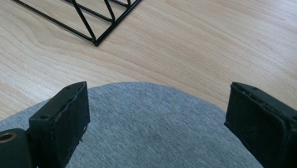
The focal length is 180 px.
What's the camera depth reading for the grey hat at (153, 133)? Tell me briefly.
137 millimeters.
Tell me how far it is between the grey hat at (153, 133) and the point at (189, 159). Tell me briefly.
Looks like 31 millimeters.
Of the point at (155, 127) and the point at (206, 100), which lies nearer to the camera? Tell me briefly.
That's the point at (155, 127).
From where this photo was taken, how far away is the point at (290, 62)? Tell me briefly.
Depth: 199 millimeters.
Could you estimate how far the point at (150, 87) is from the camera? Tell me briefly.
About 155 millimeters.
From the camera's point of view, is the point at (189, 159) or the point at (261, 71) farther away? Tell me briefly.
The point at (261, 71) is further away.
